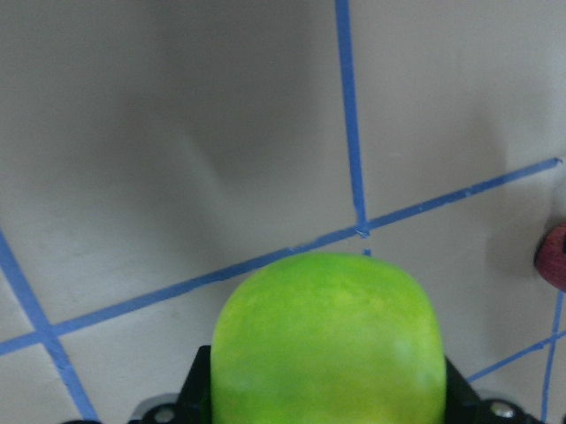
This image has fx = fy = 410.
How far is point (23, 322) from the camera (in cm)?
26.5
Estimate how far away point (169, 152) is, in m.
0.26
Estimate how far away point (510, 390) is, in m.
0.50
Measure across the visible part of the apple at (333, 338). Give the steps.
Actual size ≈ 8.7 cm
Endpoints: (213, 338), (440, 338)
Apparent size = 440 - 213 = 227 px
